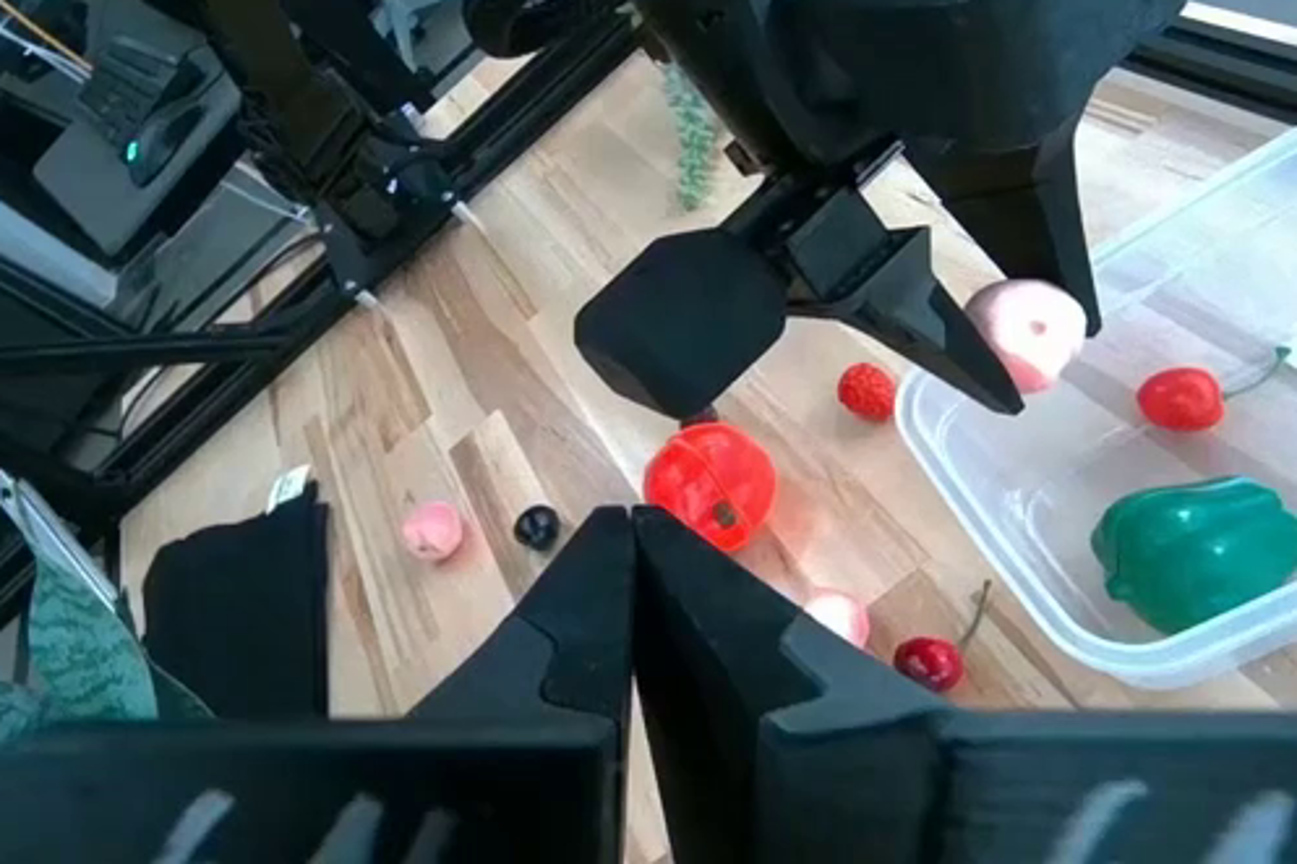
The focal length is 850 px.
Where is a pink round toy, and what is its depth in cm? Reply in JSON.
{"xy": [1024, 314], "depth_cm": 23.3}
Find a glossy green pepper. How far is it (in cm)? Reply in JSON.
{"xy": [1199, 541], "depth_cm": 26.1}
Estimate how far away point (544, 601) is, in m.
0.077
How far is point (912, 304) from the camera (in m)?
0.223
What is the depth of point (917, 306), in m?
0.224
